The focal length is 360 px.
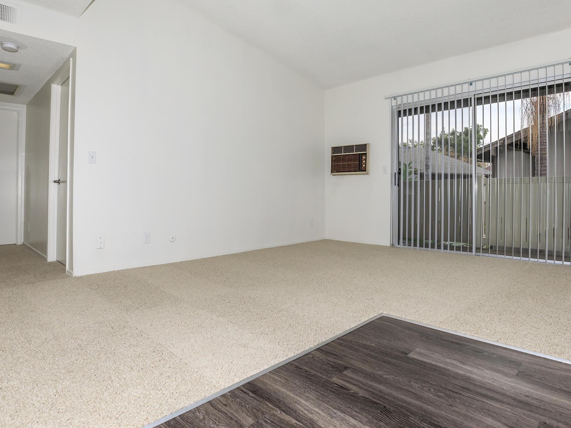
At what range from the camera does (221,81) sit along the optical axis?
4723 mm

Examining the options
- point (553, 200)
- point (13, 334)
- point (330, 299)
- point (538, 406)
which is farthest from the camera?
point (553, 200)

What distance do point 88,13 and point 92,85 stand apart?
0.69 meters

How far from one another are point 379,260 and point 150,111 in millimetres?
3164

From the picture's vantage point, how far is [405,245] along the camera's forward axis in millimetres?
5607

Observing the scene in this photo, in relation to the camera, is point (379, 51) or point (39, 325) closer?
point (39, 325)

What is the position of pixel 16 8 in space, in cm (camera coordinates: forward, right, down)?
(297, -228, -174)

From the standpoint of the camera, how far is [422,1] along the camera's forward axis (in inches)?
148

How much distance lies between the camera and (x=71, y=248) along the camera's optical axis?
11.5 feet

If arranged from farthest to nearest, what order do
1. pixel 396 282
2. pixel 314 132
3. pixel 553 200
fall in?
1. pixel 314 132
2. pixel 553 200
3. pixel 396 282

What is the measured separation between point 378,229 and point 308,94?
2.54 m

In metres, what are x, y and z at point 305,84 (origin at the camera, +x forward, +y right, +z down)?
(6.10, 0.34, -2.19)

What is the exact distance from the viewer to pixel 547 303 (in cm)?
275

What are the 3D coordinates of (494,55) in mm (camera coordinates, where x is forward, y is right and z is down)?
(4686, 2678, -2042)

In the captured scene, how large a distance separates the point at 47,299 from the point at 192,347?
1.53 m

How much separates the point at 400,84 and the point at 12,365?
18.3 feet

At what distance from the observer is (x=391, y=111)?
18.5 ft

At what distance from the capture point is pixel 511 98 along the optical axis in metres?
4.57

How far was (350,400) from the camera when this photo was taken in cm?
140

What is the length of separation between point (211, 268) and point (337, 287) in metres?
1.43

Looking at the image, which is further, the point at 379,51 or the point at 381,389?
the point at 379,51

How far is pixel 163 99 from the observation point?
13.3 feet

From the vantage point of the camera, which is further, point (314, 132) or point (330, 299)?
point (314, 132)
